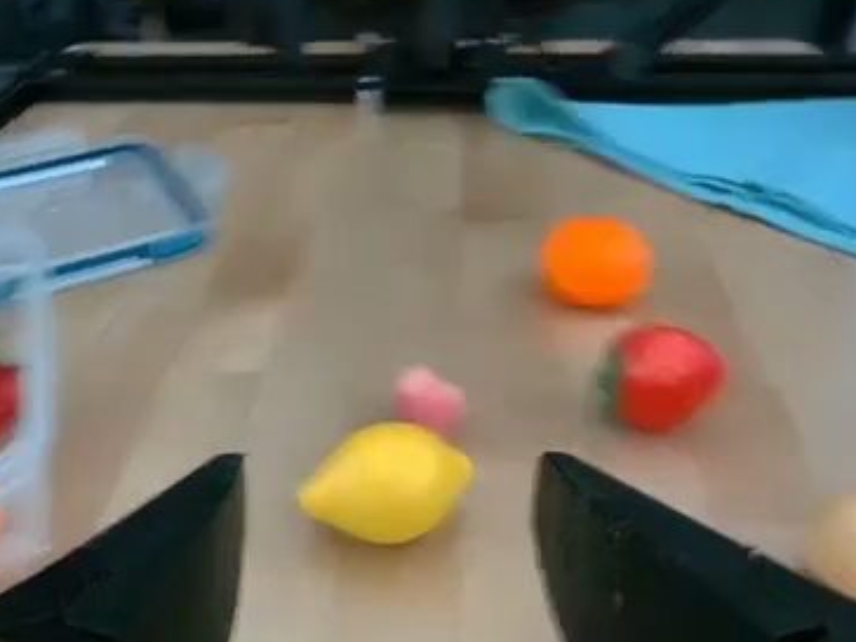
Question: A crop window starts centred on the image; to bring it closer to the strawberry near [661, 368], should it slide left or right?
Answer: Right

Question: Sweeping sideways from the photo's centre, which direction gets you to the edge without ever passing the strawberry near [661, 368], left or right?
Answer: Left

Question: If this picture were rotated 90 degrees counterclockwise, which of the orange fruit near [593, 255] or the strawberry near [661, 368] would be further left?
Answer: The orange fruit

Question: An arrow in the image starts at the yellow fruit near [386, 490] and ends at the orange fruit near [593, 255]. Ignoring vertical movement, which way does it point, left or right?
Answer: Right

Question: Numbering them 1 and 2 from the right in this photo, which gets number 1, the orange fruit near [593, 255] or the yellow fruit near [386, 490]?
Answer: The orange fruit

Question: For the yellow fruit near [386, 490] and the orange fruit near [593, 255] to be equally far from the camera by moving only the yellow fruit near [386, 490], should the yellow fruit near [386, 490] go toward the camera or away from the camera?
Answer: Away from the camera

